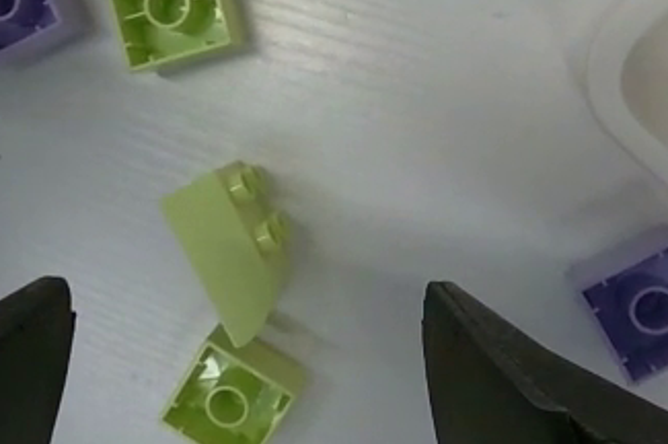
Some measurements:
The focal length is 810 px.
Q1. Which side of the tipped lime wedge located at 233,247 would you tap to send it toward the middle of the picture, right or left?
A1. left

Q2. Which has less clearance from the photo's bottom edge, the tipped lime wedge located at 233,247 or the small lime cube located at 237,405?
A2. the small lime cube

